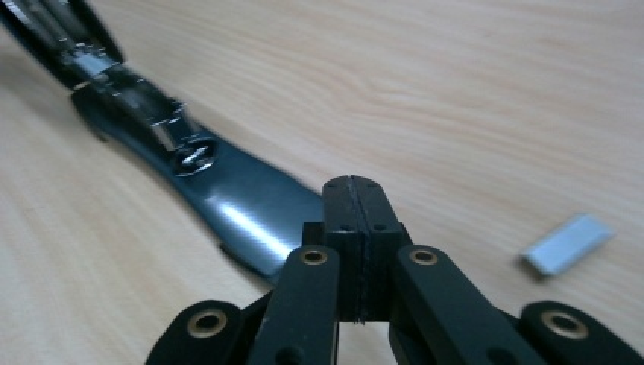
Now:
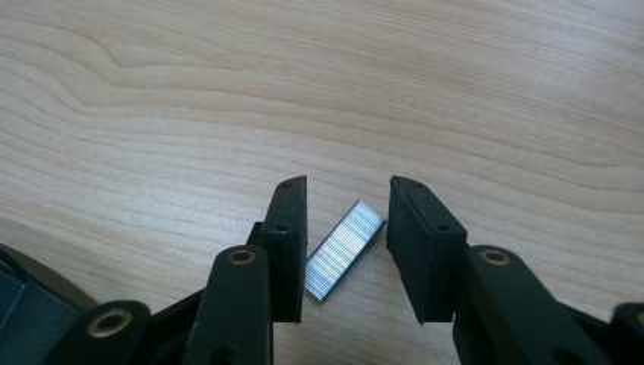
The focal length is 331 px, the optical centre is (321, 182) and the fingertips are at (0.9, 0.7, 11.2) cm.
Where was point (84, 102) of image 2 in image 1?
[348, 109]
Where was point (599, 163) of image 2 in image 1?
out of view
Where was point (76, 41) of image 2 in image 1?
[344, 71]
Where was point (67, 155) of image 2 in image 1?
[337, 140]
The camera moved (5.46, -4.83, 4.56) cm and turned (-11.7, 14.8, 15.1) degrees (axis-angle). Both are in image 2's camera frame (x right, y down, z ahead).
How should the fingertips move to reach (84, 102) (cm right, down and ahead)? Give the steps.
In image 1: (348, 109)
Lens distortion: small
Without the rotation = (348, 109) rotated by (11.7, -14.8, -15.1) degrees = (230, 39)
Parallax in x = 230 - 84 = 146 px
Pixels from centre = 230 - 321 = -91 px
Depth = (focal length · move right - pixels from centre · move ahead) / parallax = (331 · 5.46 - (-91) · 4.56) / 146 = (1807.26 - (-414.96)) / 146 = 2222.22 / 146 = 15.2 cm
Right of the camera = (x - centre x) · depth / focal length = (84 - 321) · 15.2 / 331 = -10.9 cm
Down from the camera = (y - centre y) · depth / focal length = (102 - 182) · 15.2 / 331 = -3.7 cm
From the fingertips = (right, down, depth) - fingertips = (-10.9, -3.7, 15.2) - (0.9, 0.7, 11.2) = (-11.8, -4.4, 4.0) cm
Would the fingertips close on that exact spot? no
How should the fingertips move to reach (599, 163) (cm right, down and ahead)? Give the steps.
In image 1: out of view, so can't triangulate
Depth by eye ≈ 12.8 cm
Right of the camera ≈ 10.9 cm
Down from the camera ≈ -0.7 cm
From the fingertips = (right, down, depth) - fingertips = (10.9, -0.7, 12.8) - (0.9, 0.7, 11.2) = (10.0, -1.4, 1.6) cm
Would the fingertips close on that exact spot? no
